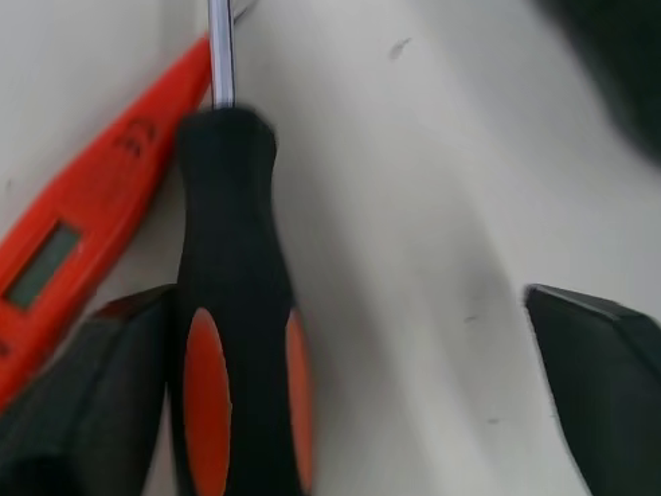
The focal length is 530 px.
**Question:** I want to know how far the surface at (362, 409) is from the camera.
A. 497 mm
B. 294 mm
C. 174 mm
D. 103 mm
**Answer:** D. 103 mm

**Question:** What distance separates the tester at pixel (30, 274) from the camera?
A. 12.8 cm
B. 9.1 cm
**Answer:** B. 9.1 cm

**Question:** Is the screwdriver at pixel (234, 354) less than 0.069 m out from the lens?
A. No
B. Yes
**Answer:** A. No

